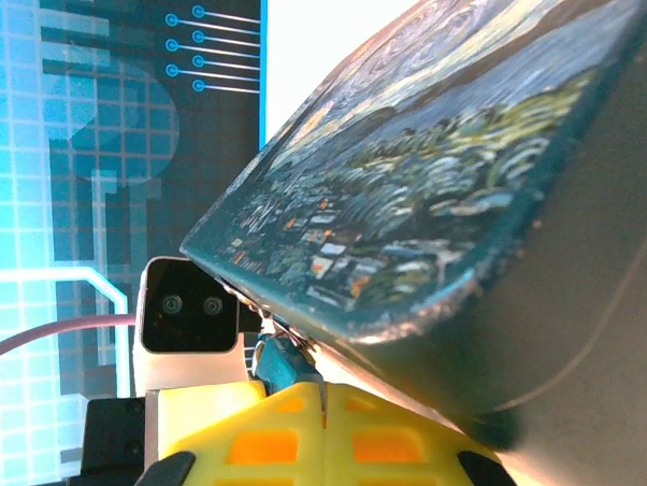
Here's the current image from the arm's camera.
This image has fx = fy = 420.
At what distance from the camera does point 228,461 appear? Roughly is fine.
about 6 centimetres
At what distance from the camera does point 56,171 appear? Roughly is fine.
about 59 centimetres
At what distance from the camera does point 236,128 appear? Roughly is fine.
about 68 centimetres
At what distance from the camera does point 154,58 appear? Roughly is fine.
about 63 centimetres
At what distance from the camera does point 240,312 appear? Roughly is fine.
about 19 centimetres
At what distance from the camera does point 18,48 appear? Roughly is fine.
about 56 centimetres
